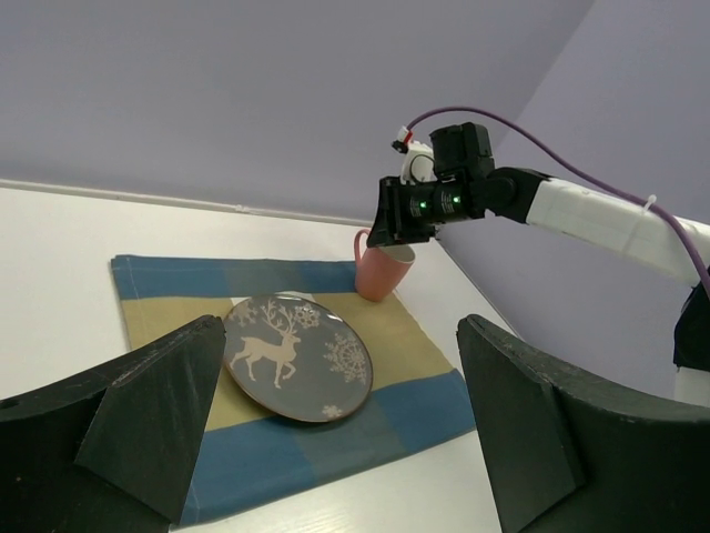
You're trying to reach the placemat @ <260, 458>. Move left or right?
(1) right
(2) left
2
The grey plate @ <294, 355>: how far in front of the fingers, along the direction the hand points?
(1) 2.2 inches
(2) 4.1 inches
(3) 7.8 inches
(4) 14.8 inches
3
State the lateral offset of the grey plate @ <294, 355> with respect to the gripper tips.
(1) right: 3.1 inches
(2) left: 3.1 inches
2
